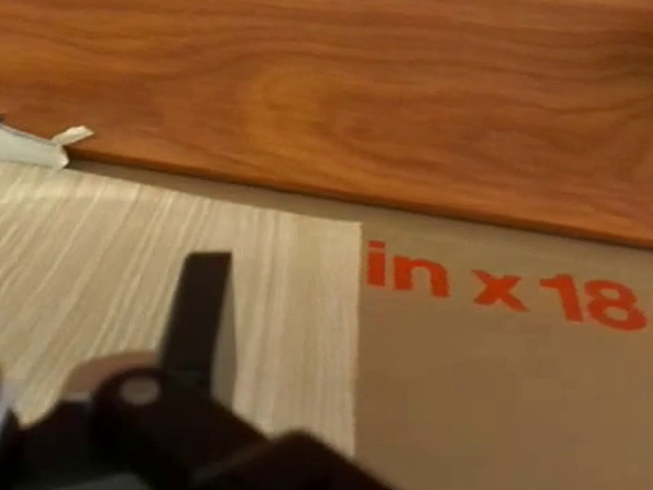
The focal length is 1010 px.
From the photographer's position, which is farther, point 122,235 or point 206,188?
point 206,188

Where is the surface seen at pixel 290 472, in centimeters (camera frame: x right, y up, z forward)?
(-0.3, -2.1, 9.4)

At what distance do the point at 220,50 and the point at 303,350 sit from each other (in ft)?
0.432

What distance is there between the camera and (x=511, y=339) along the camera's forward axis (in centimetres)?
39.0

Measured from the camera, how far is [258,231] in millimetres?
420

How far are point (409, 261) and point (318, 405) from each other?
0.317 feet

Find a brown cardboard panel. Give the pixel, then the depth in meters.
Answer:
[548,405], 0.364 meters

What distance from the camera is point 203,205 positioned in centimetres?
42.8

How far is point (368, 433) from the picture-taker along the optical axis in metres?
0.337

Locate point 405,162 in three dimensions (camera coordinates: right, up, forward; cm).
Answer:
(3.4, 3.5, 42.7)

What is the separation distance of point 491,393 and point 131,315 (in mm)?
133

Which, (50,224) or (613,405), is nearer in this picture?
(613,405)

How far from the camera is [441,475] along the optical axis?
1.073 feet

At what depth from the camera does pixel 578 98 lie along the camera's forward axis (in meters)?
0.413

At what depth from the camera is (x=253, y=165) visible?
430mm

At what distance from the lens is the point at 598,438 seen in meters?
0.354

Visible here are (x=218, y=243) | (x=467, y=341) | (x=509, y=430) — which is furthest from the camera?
(x=218, y=243)

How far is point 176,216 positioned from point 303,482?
33.4 centimetres
